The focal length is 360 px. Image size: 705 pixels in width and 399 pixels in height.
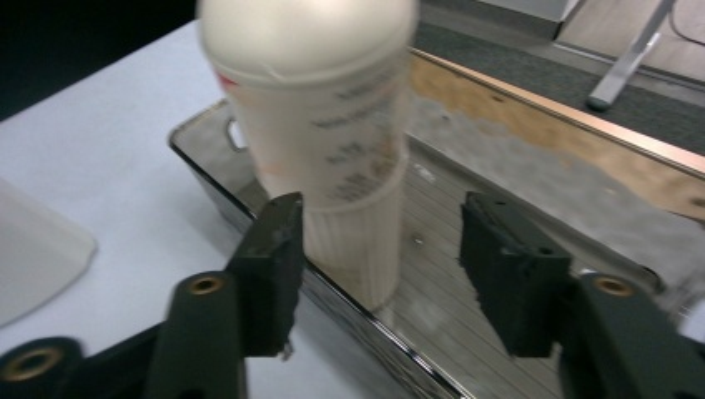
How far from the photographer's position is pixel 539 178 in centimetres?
23.2

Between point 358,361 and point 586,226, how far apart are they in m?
0.166

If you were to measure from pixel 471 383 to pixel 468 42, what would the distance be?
1.522 m

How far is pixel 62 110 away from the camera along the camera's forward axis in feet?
1.167

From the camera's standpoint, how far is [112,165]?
0.306 metres

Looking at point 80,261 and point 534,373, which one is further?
point 80,261

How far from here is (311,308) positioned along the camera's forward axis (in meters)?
0.220

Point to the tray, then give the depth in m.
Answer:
(436, 236), 0.241 m

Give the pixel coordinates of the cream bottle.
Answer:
(328, 175)

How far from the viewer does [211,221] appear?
264mm

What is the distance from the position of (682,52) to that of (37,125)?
1.830 metres

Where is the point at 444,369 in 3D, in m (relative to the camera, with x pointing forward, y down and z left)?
(0.195, 0.093, -0.050)

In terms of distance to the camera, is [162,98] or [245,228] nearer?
[245,228]

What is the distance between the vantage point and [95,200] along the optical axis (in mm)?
285

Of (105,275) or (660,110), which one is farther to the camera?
(660,110)

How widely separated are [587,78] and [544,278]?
1.510 metres

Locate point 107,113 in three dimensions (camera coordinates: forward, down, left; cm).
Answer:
(34.7, -8.2, 23.7)

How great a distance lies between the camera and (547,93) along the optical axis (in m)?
1.251

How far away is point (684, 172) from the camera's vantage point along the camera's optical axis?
0.567ft
